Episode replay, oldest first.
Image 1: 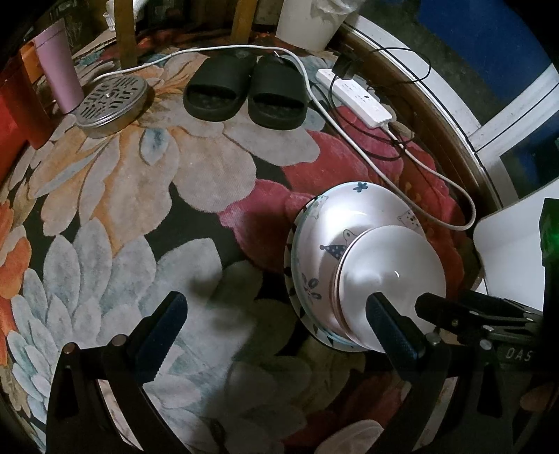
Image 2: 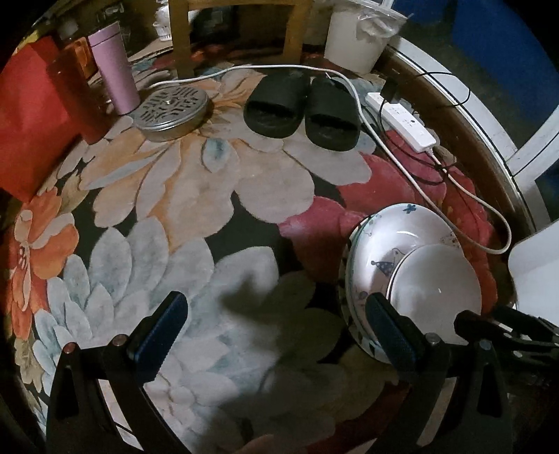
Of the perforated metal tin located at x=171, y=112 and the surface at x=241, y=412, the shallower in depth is the surface at x=241, y=412.
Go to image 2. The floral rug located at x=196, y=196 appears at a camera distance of 269 mm.
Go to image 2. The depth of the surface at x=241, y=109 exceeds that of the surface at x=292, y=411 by 165 mm.
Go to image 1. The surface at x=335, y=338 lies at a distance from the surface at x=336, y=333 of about 9 mm.
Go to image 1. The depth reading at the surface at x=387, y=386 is 216 mm.
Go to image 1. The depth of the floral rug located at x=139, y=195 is 222 mm.
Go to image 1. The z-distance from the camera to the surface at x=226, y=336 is 202 mm.
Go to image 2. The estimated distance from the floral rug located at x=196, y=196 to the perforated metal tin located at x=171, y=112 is 164 mm.
